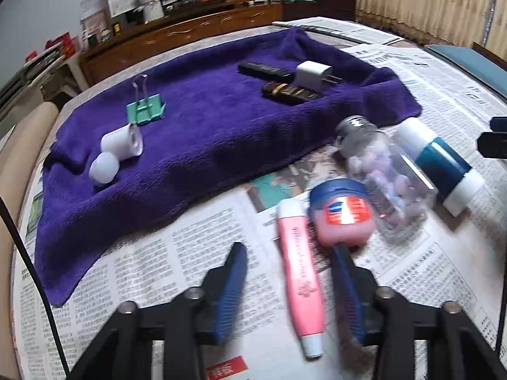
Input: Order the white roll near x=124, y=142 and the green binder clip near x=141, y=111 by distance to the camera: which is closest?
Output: white roll
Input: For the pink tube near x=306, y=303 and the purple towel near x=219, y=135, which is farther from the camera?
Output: purple towel
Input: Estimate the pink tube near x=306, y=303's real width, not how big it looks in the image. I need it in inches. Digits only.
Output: 0.6
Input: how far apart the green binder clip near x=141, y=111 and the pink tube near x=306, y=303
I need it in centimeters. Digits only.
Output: 23.6
